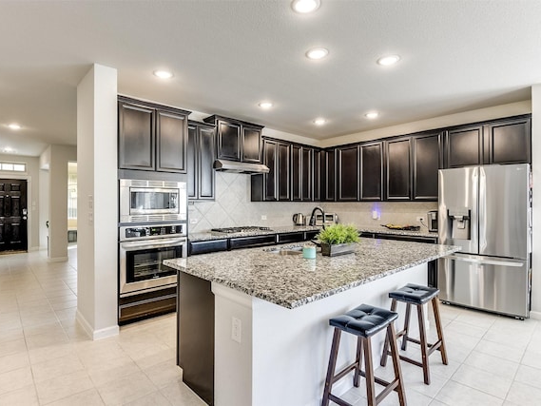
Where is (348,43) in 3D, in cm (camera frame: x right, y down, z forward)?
(64, -131, 259)

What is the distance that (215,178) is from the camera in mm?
4532

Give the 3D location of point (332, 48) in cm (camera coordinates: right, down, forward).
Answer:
(52, -132, 269)

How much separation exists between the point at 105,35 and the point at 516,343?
454 cm

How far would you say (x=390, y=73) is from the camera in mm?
3216

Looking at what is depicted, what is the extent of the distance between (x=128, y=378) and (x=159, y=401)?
42 centimetres

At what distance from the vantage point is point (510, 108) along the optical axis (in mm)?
4226

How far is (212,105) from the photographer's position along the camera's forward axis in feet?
13.7

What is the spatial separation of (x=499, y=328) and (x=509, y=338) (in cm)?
30

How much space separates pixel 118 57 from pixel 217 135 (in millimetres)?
1770

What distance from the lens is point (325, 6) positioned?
210 centimetres

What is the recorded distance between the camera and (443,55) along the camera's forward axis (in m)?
2.82

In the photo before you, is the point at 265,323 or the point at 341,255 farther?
the point at 341,255

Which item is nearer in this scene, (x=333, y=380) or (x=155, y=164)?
(x=333, y=380)

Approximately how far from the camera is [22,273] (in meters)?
5.73

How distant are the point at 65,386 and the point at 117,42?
2.68 metres

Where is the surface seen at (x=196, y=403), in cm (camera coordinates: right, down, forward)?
(-49, 133, 205)

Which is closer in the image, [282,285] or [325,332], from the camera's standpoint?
[282,285]

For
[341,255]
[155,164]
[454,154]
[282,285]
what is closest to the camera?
[282,285]

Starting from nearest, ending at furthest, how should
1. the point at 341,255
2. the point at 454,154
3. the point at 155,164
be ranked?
the point at 341,255
the point at 155,164
the point at 454,154

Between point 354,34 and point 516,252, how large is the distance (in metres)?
3.15

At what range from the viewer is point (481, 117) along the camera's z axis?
448 cm

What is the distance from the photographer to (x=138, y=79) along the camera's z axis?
3310 mm
